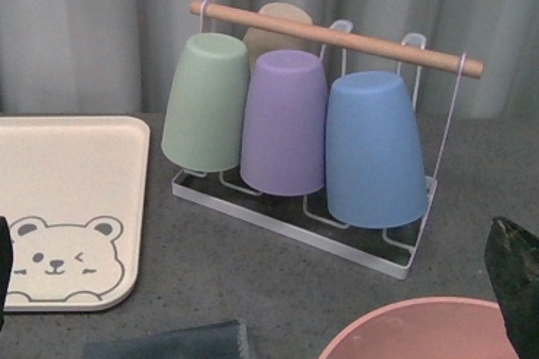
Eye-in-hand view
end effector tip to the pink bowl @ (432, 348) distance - 30.2 cm
